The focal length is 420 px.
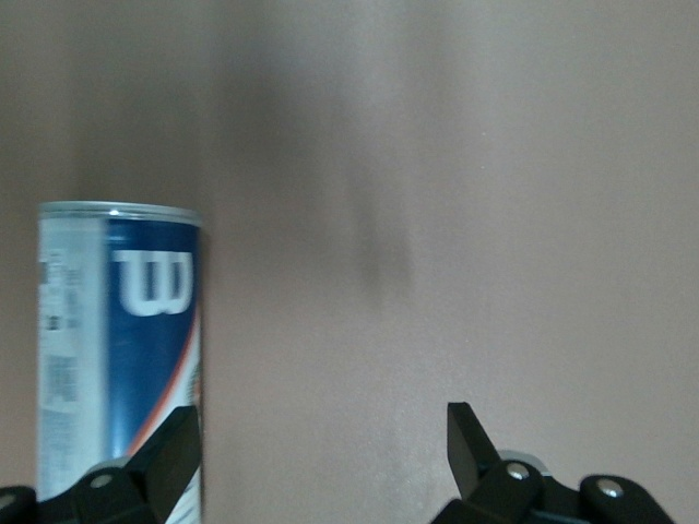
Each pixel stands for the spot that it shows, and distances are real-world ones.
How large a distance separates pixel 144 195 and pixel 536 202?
24.2 cm

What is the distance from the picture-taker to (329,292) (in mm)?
260

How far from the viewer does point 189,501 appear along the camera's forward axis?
0.792 ft

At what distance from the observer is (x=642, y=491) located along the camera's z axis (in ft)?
0.31

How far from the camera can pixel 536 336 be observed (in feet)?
0.85

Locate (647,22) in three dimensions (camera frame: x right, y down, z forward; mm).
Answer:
(185, -151, 263)

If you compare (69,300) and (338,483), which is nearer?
(69,300)

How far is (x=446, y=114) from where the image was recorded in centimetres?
26.1

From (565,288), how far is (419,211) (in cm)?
10.2

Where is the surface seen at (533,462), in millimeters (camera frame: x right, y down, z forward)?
(99, 108, 229)

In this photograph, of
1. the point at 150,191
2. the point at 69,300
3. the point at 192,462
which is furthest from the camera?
the point at 150,191

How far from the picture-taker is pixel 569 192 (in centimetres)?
26.1

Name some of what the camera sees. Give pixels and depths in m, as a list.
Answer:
- tennis can (120,349): 0.202 m

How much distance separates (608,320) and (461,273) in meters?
0.10

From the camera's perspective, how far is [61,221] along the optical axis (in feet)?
0.65

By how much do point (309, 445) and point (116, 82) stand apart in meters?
0.26

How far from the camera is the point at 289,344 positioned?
25.9 cm

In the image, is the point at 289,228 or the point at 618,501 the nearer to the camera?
the point at 618,501
